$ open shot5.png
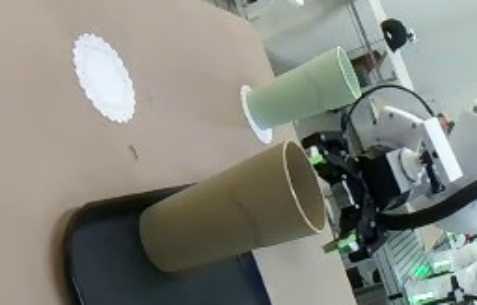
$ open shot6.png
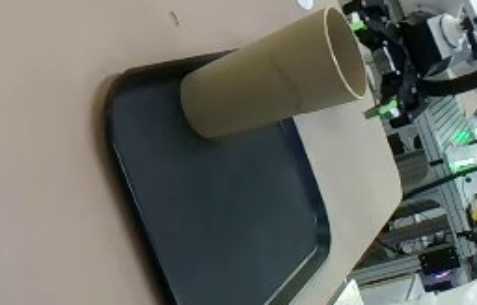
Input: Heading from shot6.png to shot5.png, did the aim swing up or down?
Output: Up
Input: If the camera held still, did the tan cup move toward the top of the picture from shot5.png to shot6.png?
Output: Yes
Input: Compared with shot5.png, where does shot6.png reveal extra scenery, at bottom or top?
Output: Bottom
